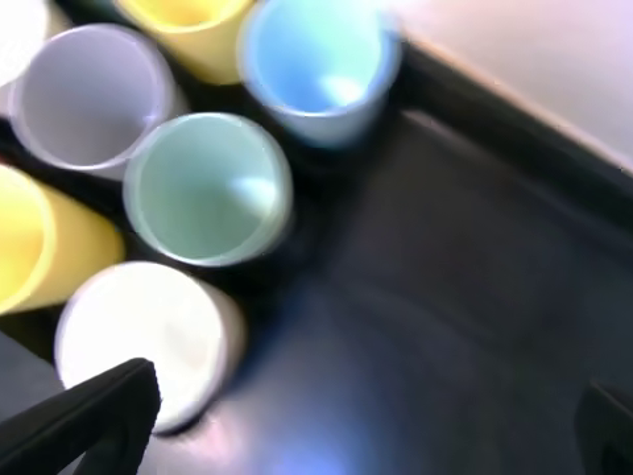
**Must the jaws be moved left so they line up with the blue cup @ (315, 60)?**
Yes

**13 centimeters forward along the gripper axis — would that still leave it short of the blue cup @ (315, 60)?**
Yes

